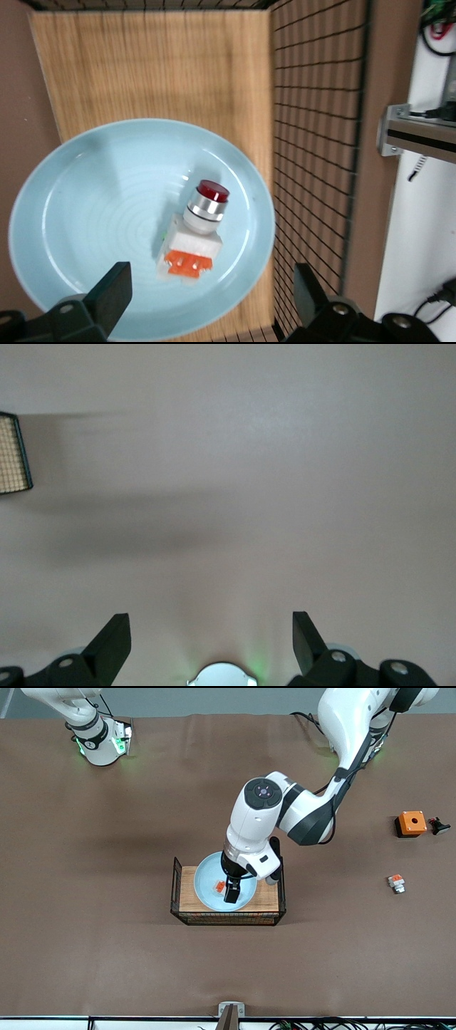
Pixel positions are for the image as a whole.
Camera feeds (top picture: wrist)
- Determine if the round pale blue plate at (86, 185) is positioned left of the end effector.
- Yes.
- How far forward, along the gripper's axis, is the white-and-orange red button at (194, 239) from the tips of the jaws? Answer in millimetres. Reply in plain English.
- The approach depth from the fingertips to the white-and-orange red button at (194, 239) is about 37 mm.
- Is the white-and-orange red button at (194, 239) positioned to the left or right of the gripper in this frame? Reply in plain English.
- With respect to the fingers, the white-and-orange red button at (194, 239) is located on the left.
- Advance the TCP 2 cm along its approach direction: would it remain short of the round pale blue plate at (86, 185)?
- Yes.
